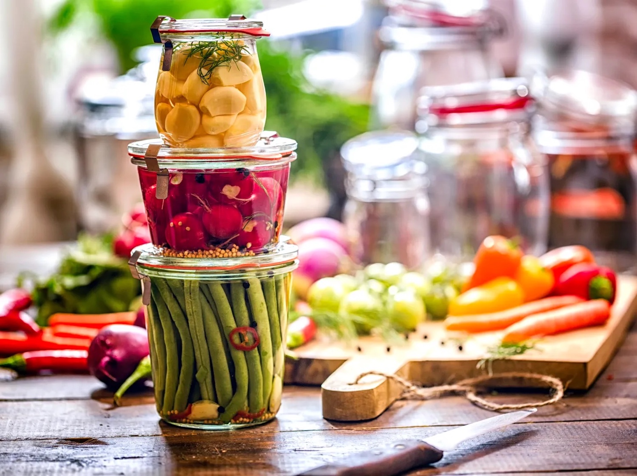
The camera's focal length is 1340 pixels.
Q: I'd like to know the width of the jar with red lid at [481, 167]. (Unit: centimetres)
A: Best guess: 10.8 centimetres.
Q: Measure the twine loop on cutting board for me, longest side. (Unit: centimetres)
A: Roughly 15.3 centimetres.
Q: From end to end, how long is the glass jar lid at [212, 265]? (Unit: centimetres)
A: It's 11.1 centimetres long.
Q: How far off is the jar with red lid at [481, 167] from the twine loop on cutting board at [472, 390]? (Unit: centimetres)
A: Somewhere around 33.0 centimetres.
